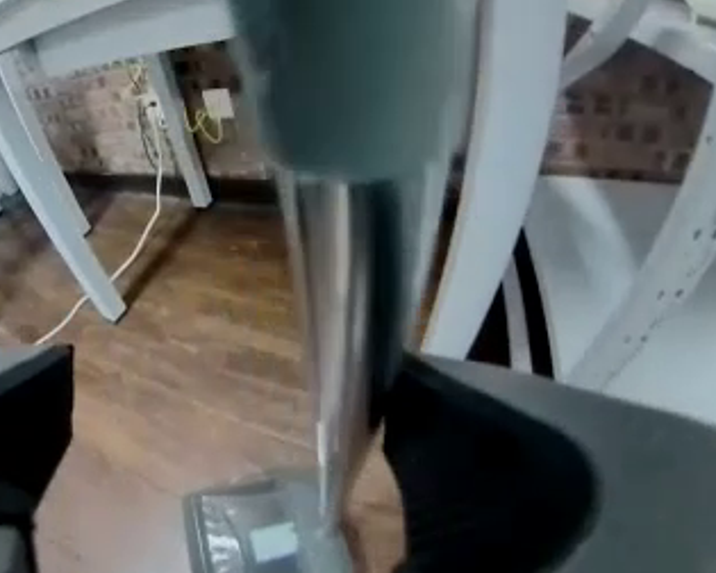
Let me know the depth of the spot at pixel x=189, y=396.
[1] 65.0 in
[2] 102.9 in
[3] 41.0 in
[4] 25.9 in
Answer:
4
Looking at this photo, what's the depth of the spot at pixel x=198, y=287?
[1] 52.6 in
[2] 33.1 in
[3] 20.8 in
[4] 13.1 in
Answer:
2
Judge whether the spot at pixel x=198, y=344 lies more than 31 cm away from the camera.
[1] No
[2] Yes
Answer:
2
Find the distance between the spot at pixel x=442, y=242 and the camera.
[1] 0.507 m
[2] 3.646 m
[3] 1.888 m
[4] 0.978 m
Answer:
4
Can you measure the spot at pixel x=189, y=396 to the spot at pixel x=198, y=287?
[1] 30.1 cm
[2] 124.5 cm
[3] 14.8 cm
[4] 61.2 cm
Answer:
1
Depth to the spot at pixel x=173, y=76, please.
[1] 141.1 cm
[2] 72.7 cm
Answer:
2
